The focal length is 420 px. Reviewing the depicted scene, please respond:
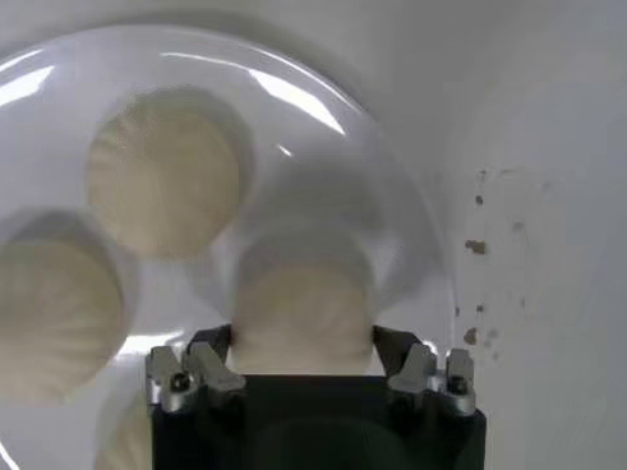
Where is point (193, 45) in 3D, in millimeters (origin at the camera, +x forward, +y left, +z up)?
(211, 62, 98)

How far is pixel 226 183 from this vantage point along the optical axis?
0.748ft

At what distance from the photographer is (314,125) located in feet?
0.757

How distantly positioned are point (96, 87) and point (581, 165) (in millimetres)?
297

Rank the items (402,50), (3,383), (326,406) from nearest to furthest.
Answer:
1. (326,406)
2. (3,383)
3. (402,50)

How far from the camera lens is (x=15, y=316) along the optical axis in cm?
19.7

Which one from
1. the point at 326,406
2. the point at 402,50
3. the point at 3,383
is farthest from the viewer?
the point at 402,50

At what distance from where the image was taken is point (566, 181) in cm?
28.1

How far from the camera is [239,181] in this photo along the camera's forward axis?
233mm

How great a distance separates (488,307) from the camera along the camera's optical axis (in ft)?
0.894

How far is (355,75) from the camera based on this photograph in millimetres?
253

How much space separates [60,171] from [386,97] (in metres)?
0.191

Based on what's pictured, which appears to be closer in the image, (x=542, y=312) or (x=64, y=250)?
(x=64, y=250)

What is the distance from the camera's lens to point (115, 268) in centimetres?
22.4

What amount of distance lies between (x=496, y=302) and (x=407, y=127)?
0.124 m

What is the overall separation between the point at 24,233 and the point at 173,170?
86 millimetres

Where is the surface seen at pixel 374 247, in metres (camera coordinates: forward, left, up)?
(0.244, -0.035, -0.007)

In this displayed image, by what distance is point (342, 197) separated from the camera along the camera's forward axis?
240 millimetres

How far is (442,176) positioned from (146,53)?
0.184 metres

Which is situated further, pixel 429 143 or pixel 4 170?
pixel 429 143

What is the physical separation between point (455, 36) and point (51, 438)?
333 millimetres

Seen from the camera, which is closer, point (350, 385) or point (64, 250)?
point (350, 385)

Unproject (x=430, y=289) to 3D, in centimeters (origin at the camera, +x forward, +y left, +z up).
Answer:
(24.4, -6.7, -3.1)
